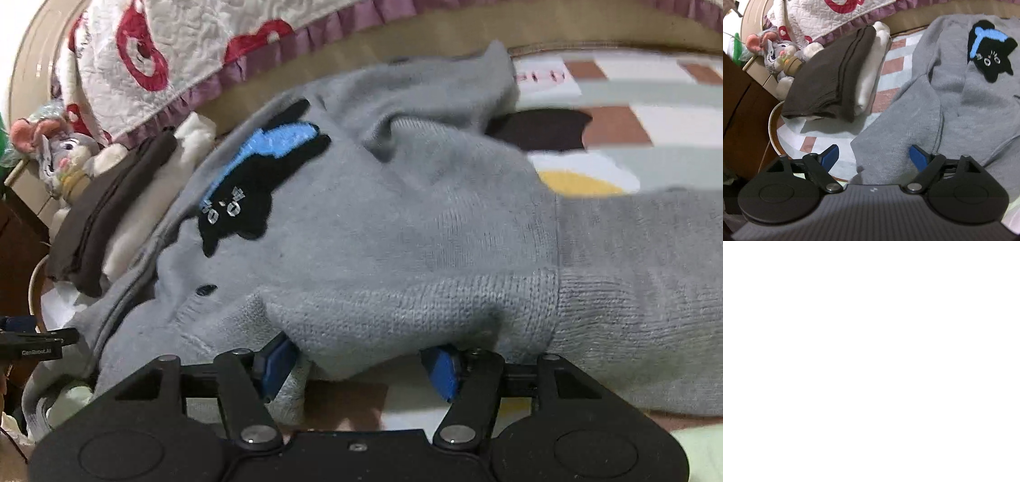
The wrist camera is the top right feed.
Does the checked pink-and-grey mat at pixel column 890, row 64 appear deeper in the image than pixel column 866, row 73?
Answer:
yep
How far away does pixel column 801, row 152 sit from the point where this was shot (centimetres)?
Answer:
Roughly 39.3 centimetres.
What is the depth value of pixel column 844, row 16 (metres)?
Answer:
0.496 metres.
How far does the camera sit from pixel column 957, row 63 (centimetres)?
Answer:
About 25.9 centimetres.
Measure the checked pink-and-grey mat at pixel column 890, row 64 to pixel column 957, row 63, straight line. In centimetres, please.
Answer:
Close to 20.5 centimetres.
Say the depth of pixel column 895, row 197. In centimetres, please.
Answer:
That's 5.6 centimetres.
